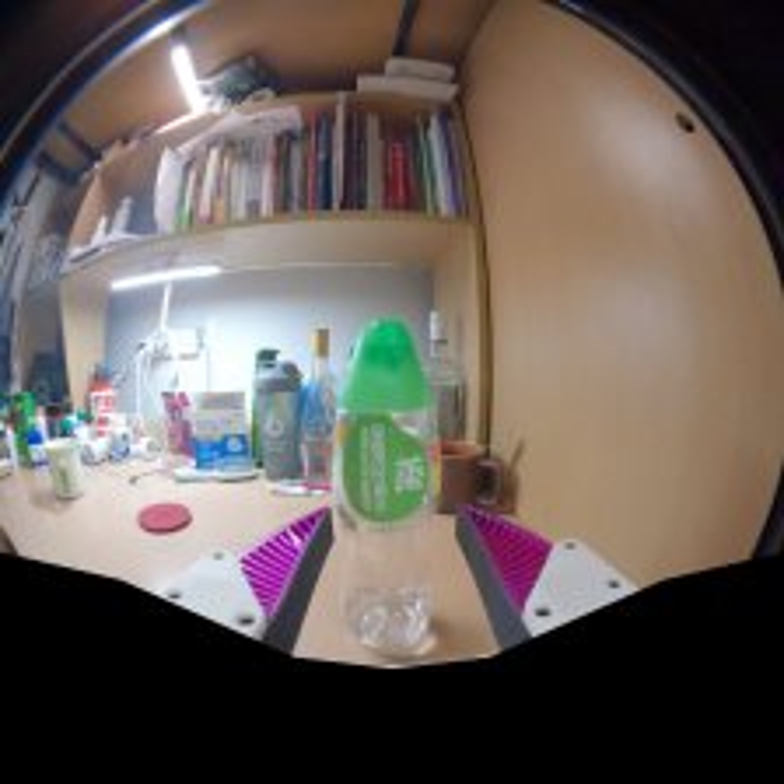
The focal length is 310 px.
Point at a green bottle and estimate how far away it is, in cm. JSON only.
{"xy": [386, 460], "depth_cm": 14.5}
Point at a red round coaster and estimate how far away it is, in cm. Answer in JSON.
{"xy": [159, 516], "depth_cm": 30.4}
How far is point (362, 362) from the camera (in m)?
0.160
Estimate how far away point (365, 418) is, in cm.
14.8
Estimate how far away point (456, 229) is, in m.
0.475
